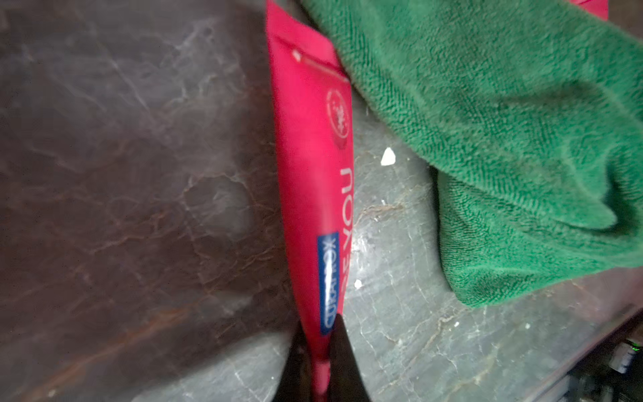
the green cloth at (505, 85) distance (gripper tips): 4.8 in
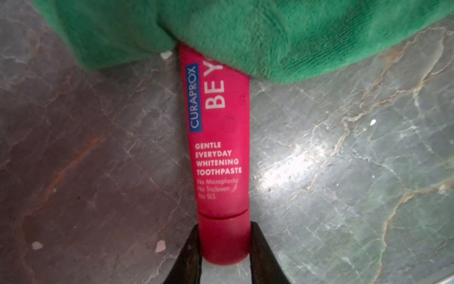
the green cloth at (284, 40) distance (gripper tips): 4.1 in
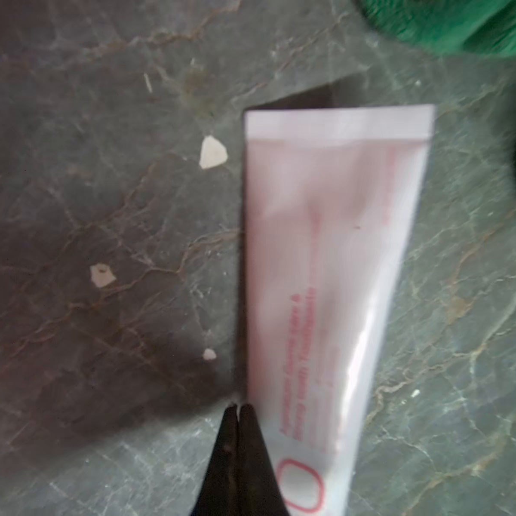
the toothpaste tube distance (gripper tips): 3.2 in
